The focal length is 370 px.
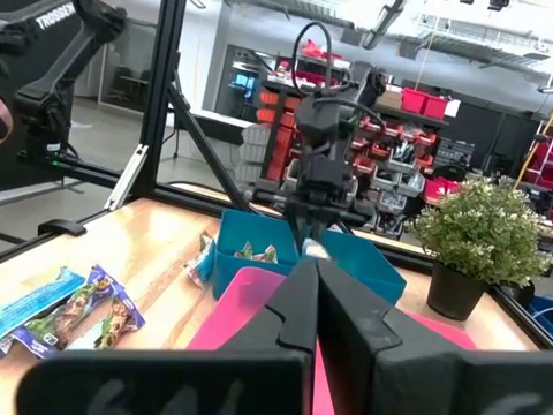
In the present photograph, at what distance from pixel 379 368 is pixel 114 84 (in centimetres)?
528.0

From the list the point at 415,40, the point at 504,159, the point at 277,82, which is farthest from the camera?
the point at 415,40

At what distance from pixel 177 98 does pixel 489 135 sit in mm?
3804

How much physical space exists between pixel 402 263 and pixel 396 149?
61.01 inches

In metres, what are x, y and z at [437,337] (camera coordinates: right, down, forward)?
(0.027, 0.021, 0.061)

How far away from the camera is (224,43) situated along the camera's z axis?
455.6cm

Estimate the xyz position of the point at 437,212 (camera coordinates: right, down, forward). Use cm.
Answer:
(24.0, 0.8, 55.5)

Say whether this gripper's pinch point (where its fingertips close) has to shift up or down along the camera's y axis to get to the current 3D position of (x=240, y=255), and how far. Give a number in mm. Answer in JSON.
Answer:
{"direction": "down", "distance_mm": 53}

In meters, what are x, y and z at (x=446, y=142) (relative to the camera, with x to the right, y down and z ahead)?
(1.676, -0.641, 3.674)

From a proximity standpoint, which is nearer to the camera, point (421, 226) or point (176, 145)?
point (421, 226)

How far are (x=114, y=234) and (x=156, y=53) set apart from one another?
353 millimetres

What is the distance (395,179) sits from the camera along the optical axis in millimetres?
2186

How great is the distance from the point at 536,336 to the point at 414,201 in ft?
5.68

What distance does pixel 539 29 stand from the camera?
149.03 inches

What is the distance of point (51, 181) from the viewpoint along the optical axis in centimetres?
294.0

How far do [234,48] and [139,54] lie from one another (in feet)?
3.80

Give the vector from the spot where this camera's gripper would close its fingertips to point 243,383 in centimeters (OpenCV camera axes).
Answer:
(-1.4, -0.3, -7.5)

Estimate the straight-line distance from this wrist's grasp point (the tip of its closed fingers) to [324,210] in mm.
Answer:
428

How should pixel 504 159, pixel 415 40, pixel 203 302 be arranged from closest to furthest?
pixel 203 302, pixel 504 159, pixel 415 40

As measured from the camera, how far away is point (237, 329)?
411mm

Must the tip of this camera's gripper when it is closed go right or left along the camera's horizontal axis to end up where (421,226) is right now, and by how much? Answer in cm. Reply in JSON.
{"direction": "right", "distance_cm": 20.8}

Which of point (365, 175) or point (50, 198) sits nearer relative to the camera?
point (365, 175)

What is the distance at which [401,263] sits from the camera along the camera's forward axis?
0.76 m

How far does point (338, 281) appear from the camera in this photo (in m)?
0.09

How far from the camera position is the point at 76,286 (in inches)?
14.90

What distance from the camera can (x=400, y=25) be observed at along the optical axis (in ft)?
14.11

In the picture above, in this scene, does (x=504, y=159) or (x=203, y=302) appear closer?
(x=203, y=302)
